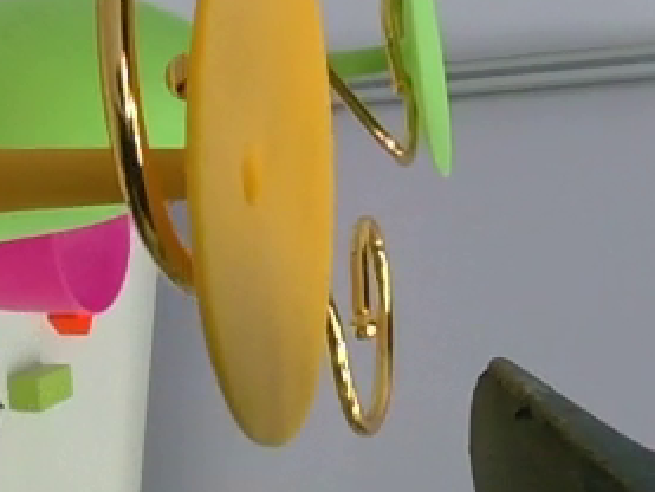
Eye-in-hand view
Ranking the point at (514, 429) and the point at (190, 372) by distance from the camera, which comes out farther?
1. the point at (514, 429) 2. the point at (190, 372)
2

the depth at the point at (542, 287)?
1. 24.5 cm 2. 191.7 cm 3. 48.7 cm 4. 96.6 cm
4

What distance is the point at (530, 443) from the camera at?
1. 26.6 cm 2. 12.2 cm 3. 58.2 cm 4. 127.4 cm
2

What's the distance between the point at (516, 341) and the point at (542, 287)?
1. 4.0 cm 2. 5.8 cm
2

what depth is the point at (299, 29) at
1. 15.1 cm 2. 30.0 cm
1

